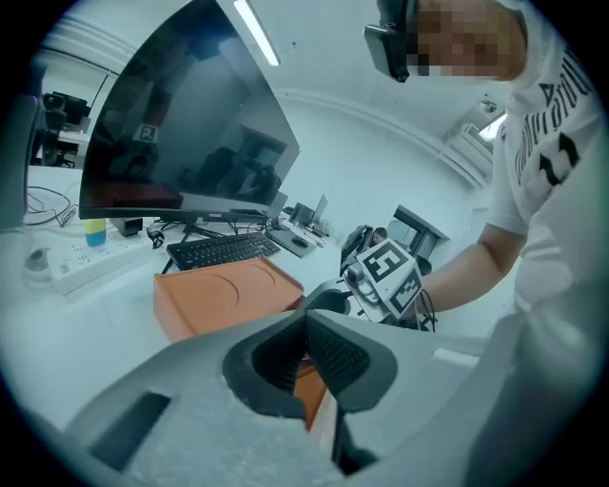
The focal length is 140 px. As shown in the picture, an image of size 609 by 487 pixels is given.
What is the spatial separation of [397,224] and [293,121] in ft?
9.442

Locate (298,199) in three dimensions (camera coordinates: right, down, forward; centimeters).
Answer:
(-13.3, -75.1, 252.8)

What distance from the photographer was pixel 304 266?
0.663m

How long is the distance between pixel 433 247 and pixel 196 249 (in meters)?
3.401

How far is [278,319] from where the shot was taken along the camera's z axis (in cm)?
8.9

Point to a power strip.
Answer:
(86, 267)

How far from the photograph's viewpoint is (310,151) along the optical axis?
237.5 cm

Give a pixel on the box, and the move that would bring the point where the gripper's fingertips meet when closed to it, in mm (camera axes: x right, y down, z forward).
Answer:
(223, 294), offset (-134, 29, 85)

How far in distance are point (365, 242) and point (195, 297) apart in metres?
1.752

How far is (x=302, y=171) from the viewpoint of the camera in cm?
245.7

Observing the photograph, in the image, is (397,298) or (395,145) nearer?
(397,298)

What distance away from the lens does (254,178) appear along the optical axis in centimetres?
44.4

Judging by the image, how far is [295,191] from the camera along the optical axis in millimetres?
2525

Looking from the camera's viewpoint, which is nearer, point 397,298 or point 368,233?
point 397,298

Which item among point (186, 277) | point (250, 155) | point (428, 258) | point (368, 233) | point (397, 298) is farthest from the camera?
point (428, 258)

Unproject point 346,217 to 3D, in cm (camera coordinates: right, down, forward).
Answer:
(69.4, -39.7, 235.4)

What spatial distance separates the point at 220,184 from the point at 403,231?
299.3 centimetres

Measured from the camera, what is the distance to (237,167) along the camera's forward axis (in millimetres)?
346

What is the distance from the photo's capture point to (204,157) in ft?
0.782
